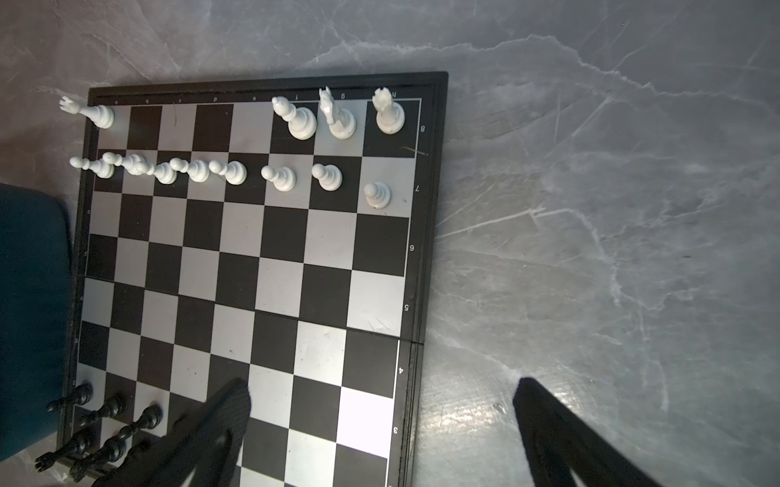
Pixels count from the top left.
### Gripper's trailing side when heading for the white pawn @ (280, 176), camera view: right or left?
Right

### Which way would a fan aimed from the glossy black chessman @ (79, 396) at the white pawn @ (280, 176) push the air, left or right as seen by the camera?
Right

### In normalised coordinates running from -1 at the right edge to +1 at the left edge, is the glossy black chessman @ (79, 396)'s horizontal coordinate negative or positive?
Positive

